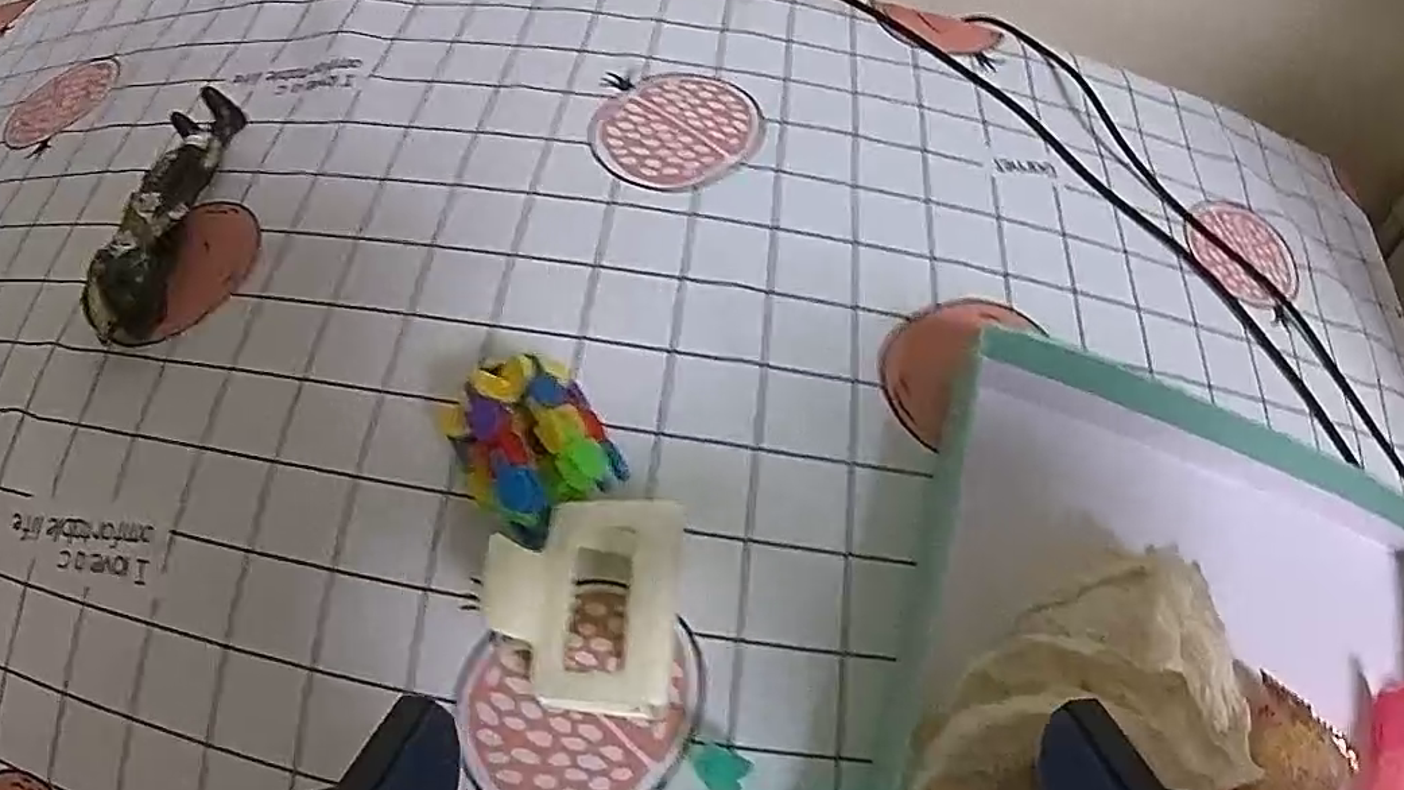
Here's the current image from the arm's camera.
Prompt: If the dark figurine were slid to the multicoloured ball, which way would it move in the image, down or up?
Response: down

Prompt: The gripper's maximum opening is 2 centimetres. Is the multicoloured ball too wide to go between the fingers?
Response: yes

Prompt: To put the multicoloured ball where the dark figurine is, should it go right or left in the photo?
Response: left

